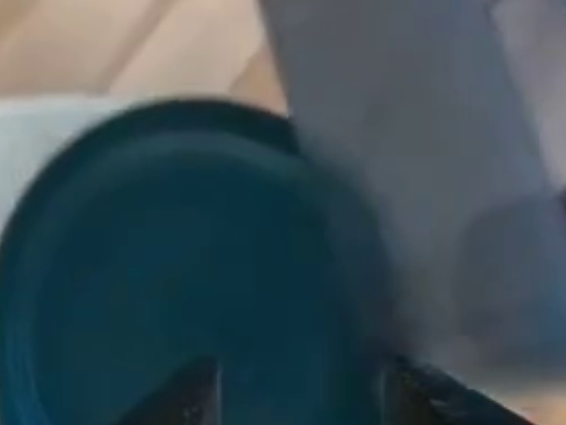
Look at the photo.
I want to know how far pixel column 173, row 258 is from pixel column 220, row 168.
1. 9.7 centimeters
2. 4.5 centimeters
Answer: 2
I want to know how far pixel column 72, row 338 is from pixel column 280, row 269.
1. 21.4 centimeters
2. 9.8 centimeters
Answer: 2
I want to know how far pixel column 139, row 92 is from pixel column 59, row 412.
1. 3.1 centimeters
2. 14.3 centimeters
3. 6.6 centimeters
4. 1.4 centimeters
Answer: 2
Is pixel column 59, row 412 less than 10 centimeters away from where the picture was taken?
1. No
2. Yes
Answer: 1
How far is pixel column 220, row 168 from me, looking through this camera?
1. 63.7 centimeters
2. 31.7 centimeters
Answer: 2
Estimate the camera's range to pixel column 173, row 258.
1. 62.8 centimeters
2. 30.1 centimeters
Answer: 2
